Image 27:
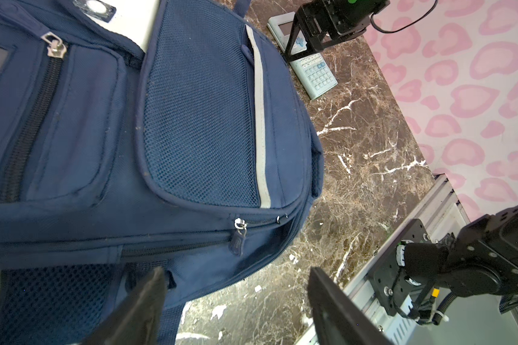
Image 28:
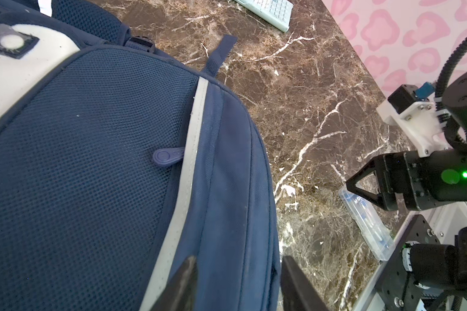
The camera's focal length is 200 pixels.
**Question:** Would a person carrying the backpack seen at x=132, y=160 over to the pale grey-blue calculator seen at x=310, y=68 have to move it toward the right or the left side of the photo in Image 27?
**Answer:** Right.

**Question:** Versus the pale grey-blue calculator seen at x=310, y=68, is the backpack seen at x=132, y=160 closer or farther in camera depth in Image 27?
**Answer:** Closer.

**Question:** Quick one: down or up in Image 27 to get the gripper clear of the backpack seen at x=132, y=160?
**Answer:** Down.

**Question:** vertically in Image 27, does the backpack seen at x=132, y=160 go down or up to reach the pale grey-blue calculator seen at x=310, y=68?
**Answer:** Up.

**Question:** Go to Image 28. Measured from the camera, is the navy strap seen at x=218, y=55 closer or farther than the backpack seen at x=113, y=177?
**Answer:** Farther.

